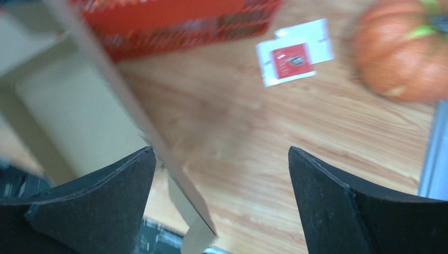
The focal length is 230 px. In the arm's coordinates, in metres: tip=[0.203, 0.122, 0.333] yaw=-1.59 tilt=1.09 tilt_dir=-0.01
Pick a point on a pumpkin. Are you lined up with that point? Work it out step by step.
Pumpkin: pixel (400, 39)
Spot straight below the gripper: (225, 168)
Error right in the image ≈ 0.293 m
Error up in the image ≈ 0.199 m
Image right, in the arm's axes = (cos(yaw), sin(yaw)) = (cos(-1.59), sin(-1.59)) = (-0.019, -1.000)
Image up, in the arm's axes = (-sin(yaw), cos(yaw)) = (1.000, -0.019)
Move = error right * image right + error up * image up = 0.293 * (-0.019, -1.000) + 0.199 * (1.000, -0.019) = (0.193, -0.297) m
New position = tip + move = (0.203, 0.122) + (0.193, -0.297) = (0.396, -0.175) m
Distance to move = sqrt(0.193^2 + (-0.297)^2) = 0.354 m
Lined up (within 0.02 m)? 0.354 >= 0.02, so no
